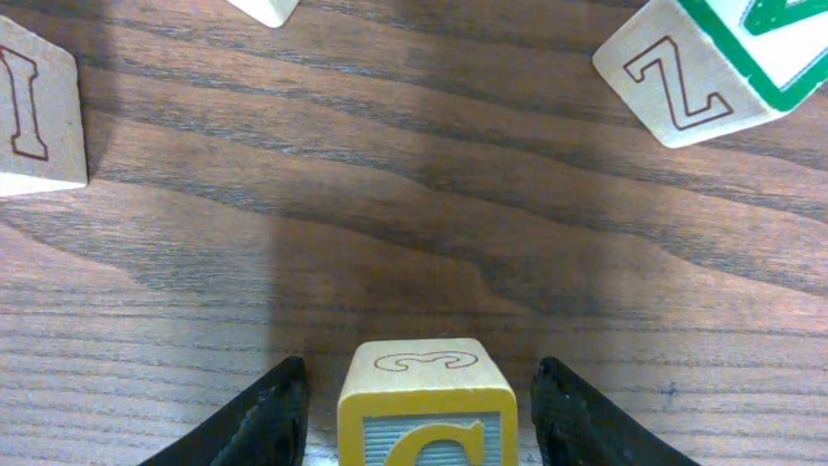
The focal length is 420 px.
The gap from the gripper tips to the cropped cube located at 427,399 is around 2.9 cm.
